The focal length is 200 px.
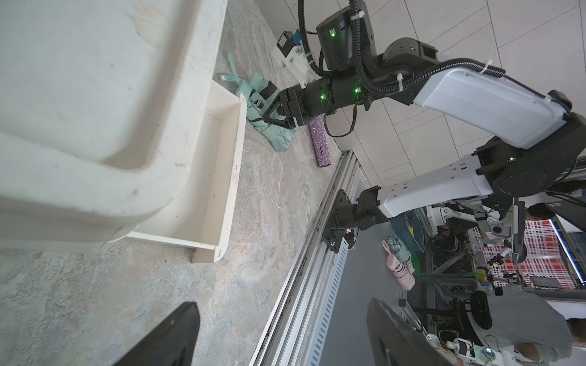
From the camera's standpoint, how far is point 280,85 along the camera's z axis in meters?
0.571

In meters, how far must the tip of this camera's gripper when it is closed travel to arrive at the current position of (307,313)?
0.424

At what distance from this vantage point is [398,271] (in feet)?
2.643

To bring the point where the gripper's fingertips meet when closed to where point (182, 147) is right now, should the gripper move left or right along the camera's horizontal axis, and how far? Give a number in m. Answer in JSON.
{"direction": "left", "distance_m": 0.045}

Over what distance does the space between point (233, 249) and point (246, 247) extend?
0.029 metres

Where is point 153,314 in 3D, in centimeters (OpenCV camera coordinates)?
(-17.2, 15.1, 27.0)

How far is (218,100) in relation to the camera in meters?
0.356

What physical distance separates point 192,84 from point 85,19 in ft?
0.136

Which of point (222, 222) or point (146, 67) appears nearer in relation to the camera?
point (146, 67)

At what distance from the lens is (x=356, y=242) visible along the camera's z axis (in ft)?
2.225

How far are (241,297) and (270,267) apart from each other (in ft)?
0.268

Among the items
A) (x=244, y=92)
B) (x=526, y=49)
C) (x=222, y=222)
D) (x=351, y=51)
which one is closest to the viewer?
(x=222, y=222)

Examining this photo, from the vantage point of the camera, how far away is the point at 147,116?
0.088 m

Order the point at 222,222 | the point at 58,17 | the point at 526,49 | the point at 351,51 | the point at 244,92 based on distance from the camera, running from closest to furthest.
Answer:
the point at 58,17 → the point at 222,222 → the point at 351,51 → the point at 244,92 → the point at 526,49

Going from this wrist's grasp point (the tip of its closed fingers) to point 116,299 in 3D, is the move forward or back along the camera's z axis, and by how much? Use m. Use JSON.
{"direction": "forward", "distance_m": 0.153}

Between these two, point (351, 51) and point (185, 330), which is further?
point (351, 51)

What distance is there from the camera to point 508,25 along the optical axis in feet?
1.544

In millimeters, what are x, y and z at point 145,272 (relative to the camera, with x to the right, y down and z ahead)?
(-187, 101, 274)

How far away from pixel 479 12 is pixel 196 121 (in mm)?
717

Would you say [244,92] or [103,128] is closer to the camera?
[103,128]

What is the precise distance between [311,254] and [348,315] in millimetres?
208

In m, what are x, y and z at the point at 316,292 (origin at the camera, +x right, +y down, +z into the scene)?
(0.077, 0.226, 0.495)

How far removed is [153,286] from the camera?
27.7 cm

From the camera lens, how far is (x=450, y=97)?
301 mm

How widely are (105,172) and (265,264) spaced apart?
37.6 centimetres

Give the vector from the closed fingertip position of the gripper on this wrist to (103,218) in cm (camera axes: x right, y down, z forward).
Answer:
(-6.0, -4.3, -2.8)

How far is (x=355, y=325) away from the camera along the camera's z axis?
574mm
